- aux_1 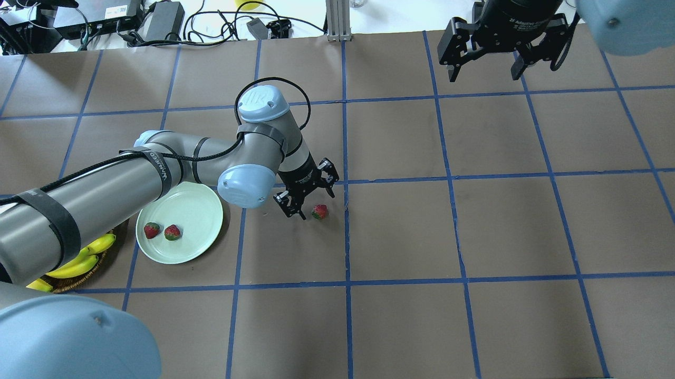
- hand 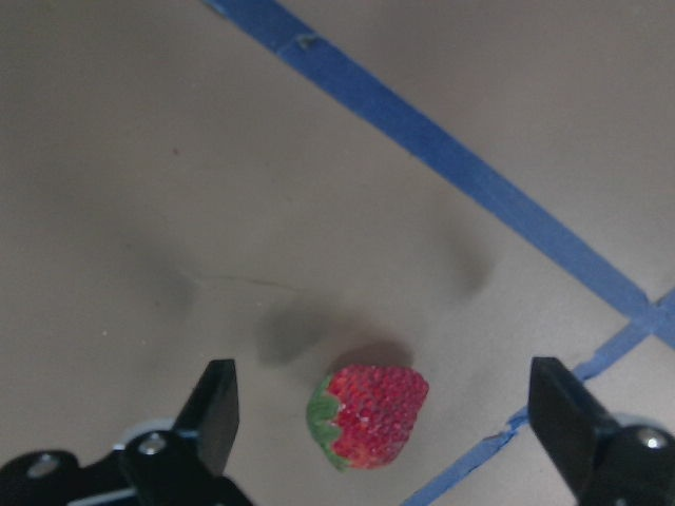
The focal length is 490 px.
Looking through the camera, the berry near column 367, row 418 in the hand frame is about 14.3 centimetres away.
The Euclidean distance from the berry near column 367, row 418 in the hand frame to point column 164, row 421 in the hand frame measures 7.5 centimetres.
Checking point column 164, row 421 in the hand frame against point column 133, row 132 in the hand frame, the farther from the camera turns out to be point column 164, row 421 in the hand frame.
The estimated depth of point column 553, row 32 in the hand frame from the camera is 11.6 centimetres.
